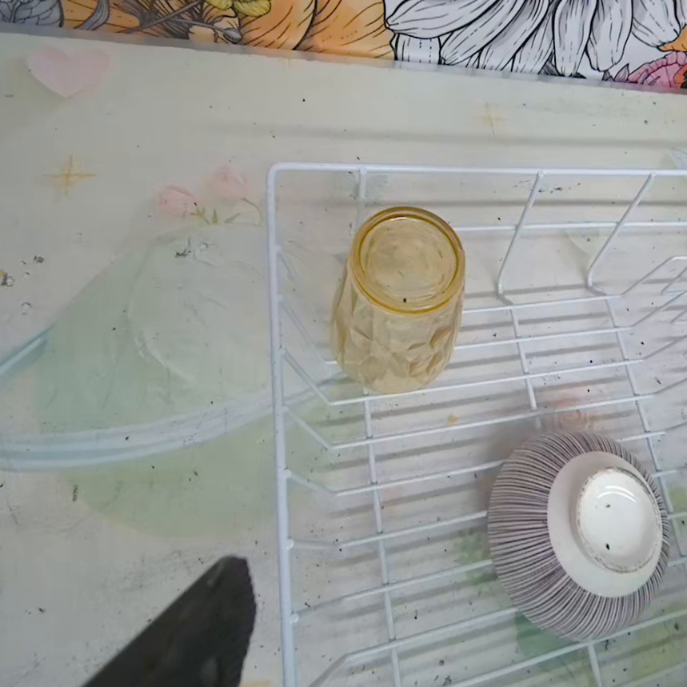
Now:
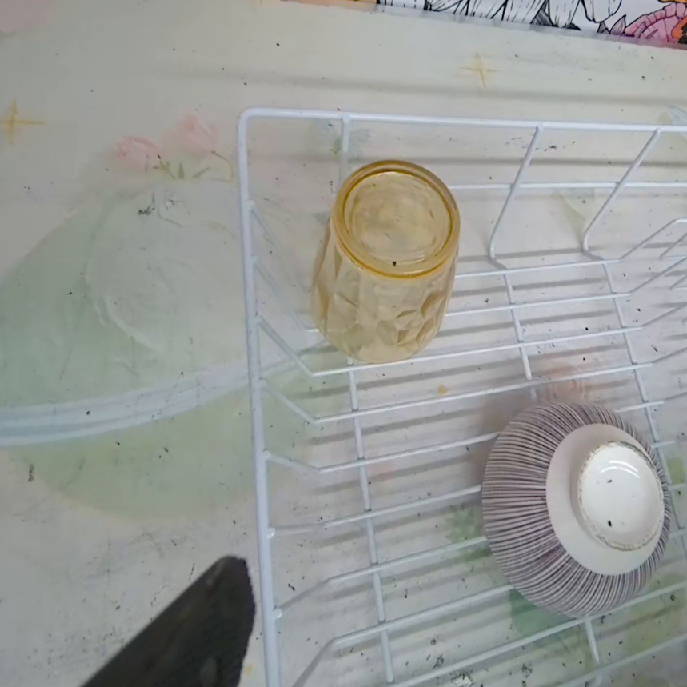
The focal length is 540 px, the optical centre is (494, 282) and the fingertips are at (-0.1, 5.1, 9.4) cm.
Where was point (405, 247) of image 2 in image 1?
[416, 285]
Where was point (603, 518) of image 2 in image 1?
[601, 541]
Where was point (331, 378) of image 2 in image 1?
[348, 407]
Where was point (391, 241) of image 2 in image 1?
[403, 279]
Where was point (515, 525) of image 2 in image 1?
[518, 547]
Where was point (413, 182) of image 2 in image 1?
[423, 226]
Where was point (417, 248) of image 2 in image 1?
[427, 285]
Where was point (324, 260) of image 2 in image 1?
[342, 297]
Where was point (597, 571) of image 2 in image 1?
[596, 593]
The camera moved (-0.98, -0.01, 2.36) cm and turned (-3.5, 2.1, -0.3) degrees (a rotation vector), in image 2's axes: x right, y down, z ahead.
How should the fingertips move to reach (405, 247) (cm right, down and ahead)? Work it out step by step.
Same point in image 1: (416, 285)
Lens distortion: small, but non-square pixels can throw off triangulation
Depth by eye ≈ 25.6 cm
Right of the camera ≈ -4.2 cm
Down from the camera ≈ -1.5 cm
From the fingertips = (right, down, depth) − fingertips = (-4.2, -1.5, 25.6) − (-0.1, 5.1, 9.4) = (-4.1, -6.6, 16.2) cm
Between the fingers? no
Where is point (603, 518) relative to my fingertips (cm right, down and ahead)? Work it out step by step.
Same point in image 1: (601, 541)
Lens distortion: small
With the camera's turn undone = (601, 541) rotated by (3.5, -2.1, 0.3) degrees = (577, 501)
Disparity in x = 577 − 603 = -26 px
Pixels from centre = 577 − 494 = 83 px
Depth = (focal length × move right − pixels from centre × move ahead) ÷ disparity = (540 × (-0.98) − 83 × 2.36) ÷ (-26) = (-529.2 − 195.88) ÷ (-26) = -725.08 ÷ (-26) = 27.9 cm
Right of the camera ≈ 5.6 cm
Down from the camera ≈ 11.4 cm
From the fingertips = (right, down, depth) − fingertips = (5.6, 11.4, 27.9) − (-0.1, 5.1, 9.4) = (5.7, 6.3, 18.5) cm
Between the fingers? no
